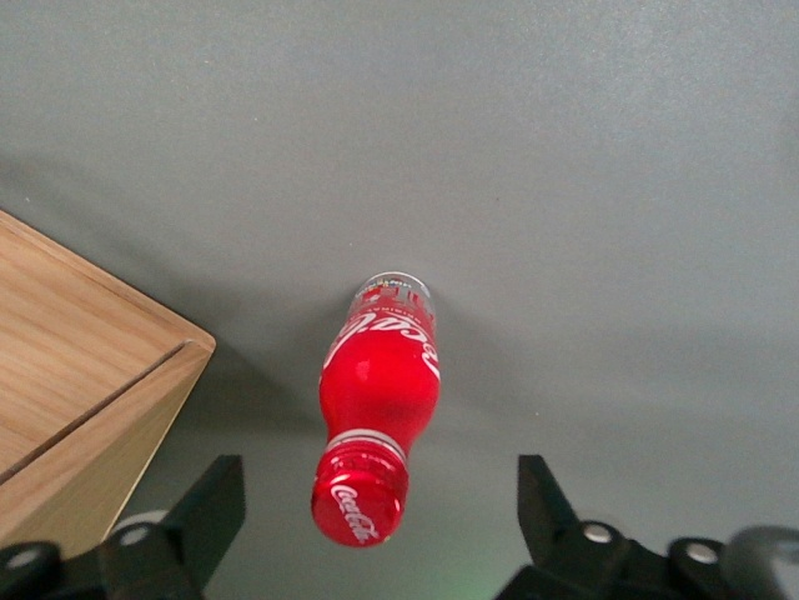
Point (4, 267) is 54 millimeters above the tabletop.
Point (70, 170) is 0 millimeters above the tabletop.
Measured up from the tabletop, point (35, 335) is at 90 millimeters.
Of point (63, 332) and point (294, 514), point (63, 332) is higher.
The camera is 297 millimeters above the tabletop.
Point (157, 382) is 72 millimeters above the tabletop.
